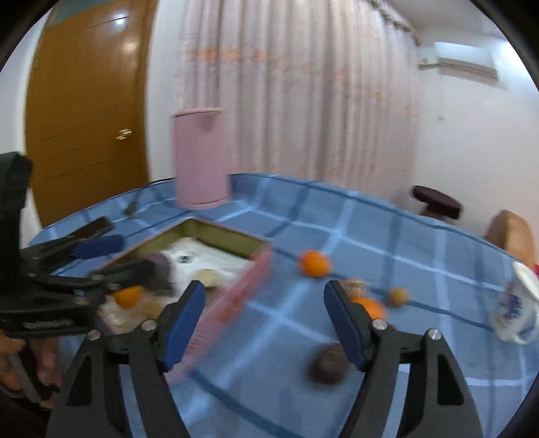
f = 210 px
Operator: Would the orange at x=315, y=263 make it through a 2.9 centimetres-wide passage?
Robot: No
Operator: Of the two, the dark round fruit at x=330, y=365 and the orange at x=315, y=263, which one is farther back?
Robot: The orange, I'd say.
